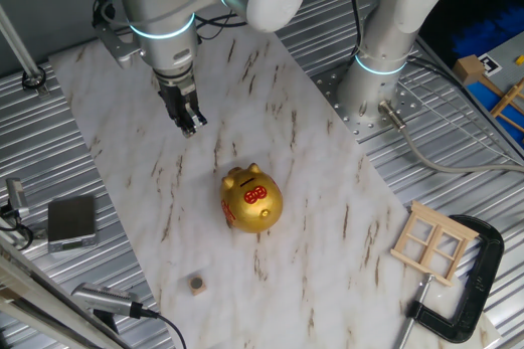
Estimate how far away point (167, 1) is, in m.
0.63
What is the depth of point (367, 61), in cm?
106.6
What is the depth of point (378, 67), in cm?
106.4
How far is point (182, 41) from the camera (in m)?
0.71
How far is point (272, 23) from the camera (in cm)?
64.2
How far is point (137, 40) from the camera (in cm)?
71.1
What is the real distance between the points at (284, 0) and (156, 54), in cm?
21.9
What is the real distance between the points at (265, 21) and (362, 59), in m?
0.50
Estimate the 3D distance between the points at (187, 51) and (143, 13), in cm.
10.5
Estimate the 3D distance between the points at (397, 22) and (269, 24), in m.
0.41
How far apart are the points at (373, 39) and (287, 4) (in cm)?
43.5
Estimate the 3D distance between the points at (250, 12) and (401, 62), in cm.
55.6
